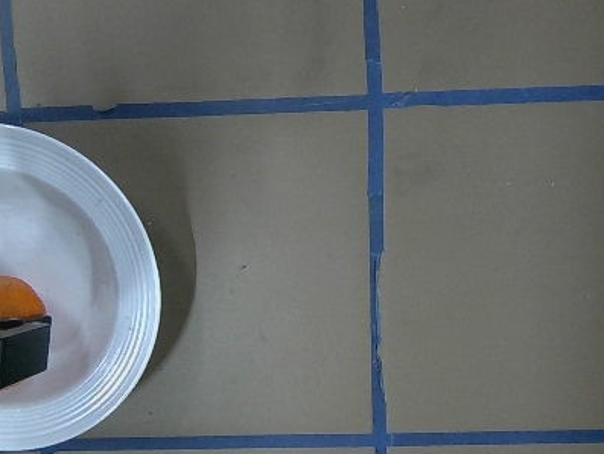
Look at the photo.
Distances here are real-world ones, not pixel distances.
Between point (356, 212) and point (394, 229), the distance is 0.03m.
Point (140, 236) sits 0.46m from the camera.
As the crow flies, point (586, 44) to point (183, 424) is 0.38m.
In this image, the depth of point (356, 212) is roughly 0.48m.
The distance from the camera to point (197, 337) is 0.50m.
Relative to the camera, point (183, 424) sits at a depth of 0.51m.
